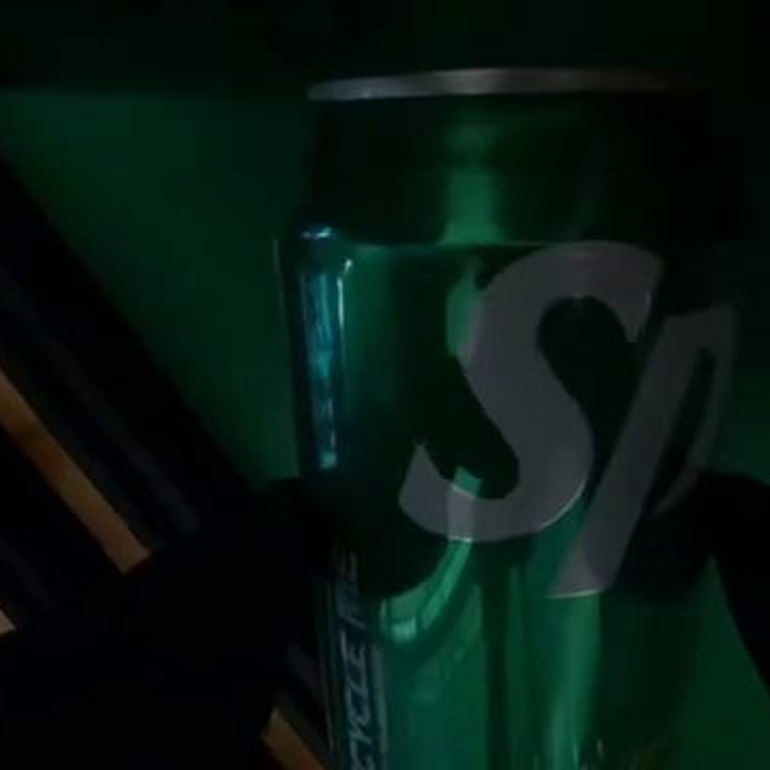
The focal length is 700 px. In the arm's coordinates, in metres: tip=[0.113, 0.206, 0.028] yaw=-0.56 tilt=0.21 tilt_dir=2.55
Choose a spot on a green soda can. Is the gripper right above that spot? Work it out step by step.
Green soda can: at (499, 407)
Going straight down, the gripper lands at: (505, 512)
Error right in the image ≈ 0.002 m
Error up in the image ≈ 0.025 m
Image right, in the arm's axes = (cos(yaw), sin(yaw)) = (cos(-0.56), sin(-0.56)) = (0.847, -0.531)
Image up, in the arm's axes = (-sin(yaw), cos(yaw)) = (0.531, 0.847)
Move = error right × image right + error up × image up = 0.002 × (0.847, -0.531) + 0.025 × (0.531, 0.847) = (0.015, 0.020) m
Target = tip + move = (0.113, 0.206) + (0.015, 0.020) = (0.128, 0.226) m
Length of the move = √(0.015² + 0.020²) = 0.025 m
Lined up (within 0.02 m)? 0.025 ≥ 0.02, so no
